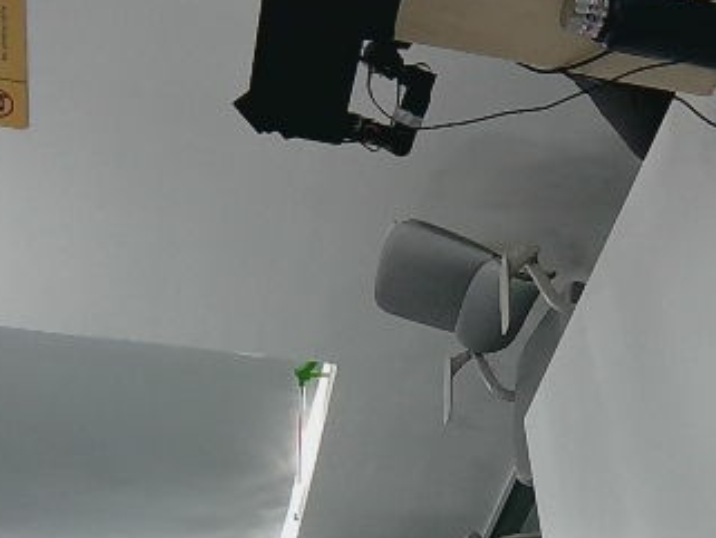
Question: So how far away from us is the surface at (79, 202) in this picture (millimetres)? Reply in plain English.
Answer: The camera is separated from the surface at (79, 202) by 2958 mm.

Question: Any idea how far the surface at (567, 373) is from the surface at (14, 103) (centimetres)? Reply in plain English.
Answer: A string stretched from the surface at (567, 373) to the surface at (14, 103) would measure 178 cm.

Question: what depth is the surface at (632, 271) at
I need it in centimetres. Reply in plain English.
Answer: The z-distance from the camera to the surface at (632, 271) is 139 cm.

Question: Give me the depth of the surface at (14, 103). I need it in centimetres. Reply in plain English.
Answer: Relative to the camera, the surface at (14, 103) sits at a depth of 275 cm.

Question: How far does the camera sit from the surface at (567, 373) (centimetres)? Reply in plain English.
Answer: The camera is separated from the surface at (567, 373) by 158 cm.

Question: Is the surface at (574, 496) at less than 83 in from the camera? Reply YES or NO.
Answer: YES

